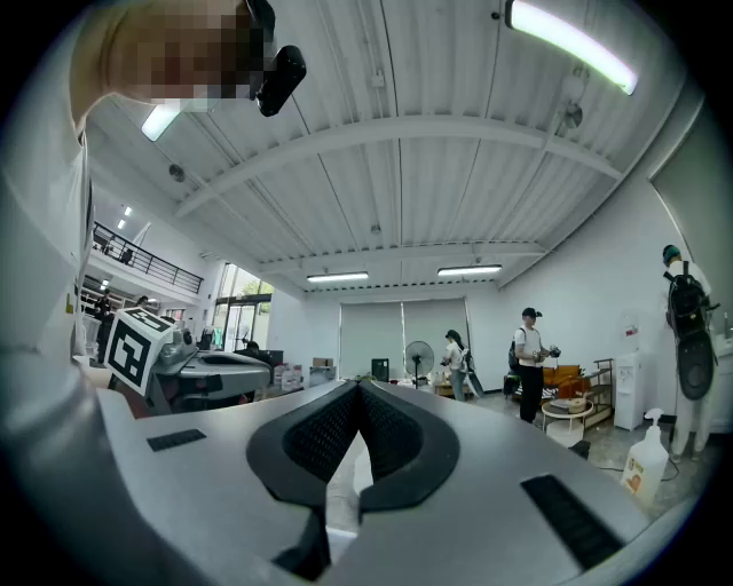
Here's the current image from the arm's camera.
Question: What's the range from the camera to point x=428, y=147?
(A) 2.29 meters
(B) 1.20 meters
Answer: (B)

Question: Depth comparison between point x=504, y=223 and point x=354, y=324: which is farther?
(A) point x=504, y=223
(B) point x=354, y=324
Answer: (B)

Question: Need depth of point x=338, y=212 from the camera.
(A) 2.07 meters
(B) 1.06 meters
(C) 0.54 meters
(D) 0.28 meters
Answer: (A)

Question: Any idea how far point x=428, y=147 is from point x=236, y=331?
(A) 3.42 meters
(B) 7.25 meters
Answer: (B)

